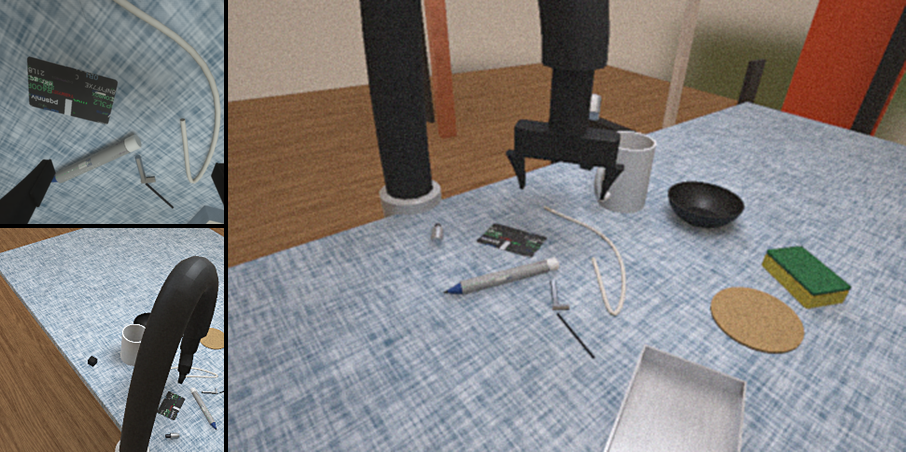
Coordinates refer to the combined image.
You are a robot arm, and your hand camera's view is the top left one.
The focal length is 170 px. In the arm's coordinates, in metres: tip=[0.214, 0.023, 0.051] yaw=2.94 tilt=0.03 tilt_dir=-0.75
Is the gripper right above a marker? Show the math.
Marker: at (98, 159)
Going straight down, the gripper lands at: (137, 102)
Gap right in the picture ≈ -0.043 m
Gap up in the picture ≈ -0.068 m
Picture right, in the arm's axes = (cos(yaw), sin(yaw)) = (cos(2.94), sin(2.94)) = (-0.980, 0.200)
Picture up, in the arm's axes = (-sin(yaw), cos(yaw)) = (-0.200, -0.980)
Move = gap right * picture right + gap up * picture up = -0.043 * (-0.980, 0.200) + (-0.068) * (-0.200, -0.980) = (0.056, 0.058) m
Target = tip + move = (0.214, 0.023) + (0.056, 0.058) = (0.270, 0.081) m
Distance to move = sqrt(0.056^2 + 0.058^2) = 0.081 m
Lined up (within 0.02 m)? 0.081 >= 0.02, so no
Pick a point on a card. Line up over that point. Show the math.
Card: at (70, 91)
Going straight down, the gripper lands at: (137, 102)
Gap right in the picture ≈ -0.068 m
Gap up in the picture ≈ 0.010 m
Picture right, in the arm's axes = (cos(yaw), sin(yaw)) = (cos(2.94), sin(2.94)) = (-0.980, 0.200)
Picture up, in the arm's axes = (-sin(yaw), cos(yaw)) = (-0.200, -0.980)
Move = gap right * picture right + gap up * picture up = -0.068 * (-0.980, 0.200) + 0.010 * (-0.200, -0.980) = (0.065, -0.023) m
Target = tip + move = (0.214, 0.023) + (0.065, -0.023) = (0.279, 0.000) m
Distance to move = sqrt(0.065^2 + (-0.023)^2) = 0.069 m
Lined up already (within 0.02 m)? 0.069 >= 0.02, so no
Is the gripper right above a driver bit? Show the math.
Driver bit: at (159, 195)
Going straight down, the gripper lands at: (137, 102)
Gap right in the picture ≈ 0.036 m
Gap up in the picture ≈ -0.150 m
Picture right, in the arm's axes = (cos(yaw), sin(yaw)) = (cos(2.94), sin(2.94)) = (-0.980, 0.200)
Picture up, in the arm's axes = (-sin(yaw), cos(yaw)) = (-0.200, -0.980)
Move = gap right * picture right + gap up * picture up = 0.036 * (-0.980, 0.200) + (-0.150) * (-0.200, -0.980) = (-0.005, 0.154) m
Target = tip + move = (0.214, 0.023) + (-0.005, 0.154) = (0.209, 0.177) m
Distance to move = sqrt((-0.005)^2 + 0.154^2) = 0.154 m
Lined up (within 0.02 m)? 0.154 >= 0.02, so no
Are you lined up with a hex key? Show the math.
Hex key: at (142, 172)
Going straight down, the gripper lands at: (137, 102)
Gap right in the picture ≈ 0.009 m
Gap up in the picture ≈ -0.097 m
Picture right, in the arm's axes = (cos(yaw), sin(yaw)) = (cos(2.94), sin(2.94)) = (-0.980, 0.200)
Picture up, in the arm's axes = (-sin(yaw), cos(yaw)) = (-0.200, -0.980)
Move = gap right * picture right + gap up * picture up = 0.009 * (-0.980, 0.200) + (-0.097) * (-0.200, -0.980) = (0.011, 0.097) m
Target = tip + move = (0.214, 0.023) + (0.011, 0.097) = (0.225, 0.120) m
Distance to move = sqrt(0.011^2 + 0.097^2) = 0.098 m
Lined up (within 0.02 m)? 0.098 >= 0.02, so no
